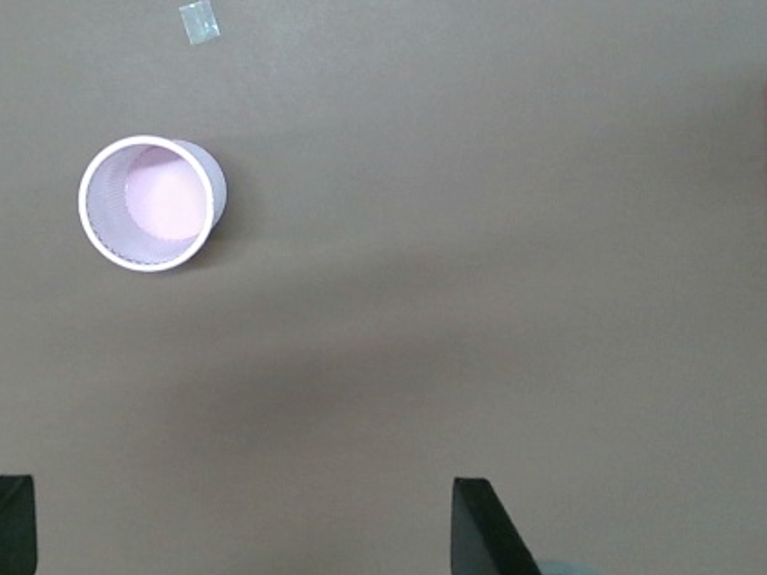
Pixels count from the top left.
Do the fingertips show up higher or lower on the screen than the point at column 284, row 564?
higher
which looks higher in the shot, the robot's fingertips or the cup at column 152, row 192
the cup at column 152, row 192
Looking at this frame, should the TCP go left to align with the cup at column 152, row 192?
yes
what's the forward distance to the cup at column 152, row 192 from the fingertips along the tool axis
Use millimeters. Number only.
397
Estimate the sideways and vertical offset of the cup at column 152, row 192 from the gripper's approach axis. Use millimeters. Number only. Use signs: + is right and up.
-99, 55
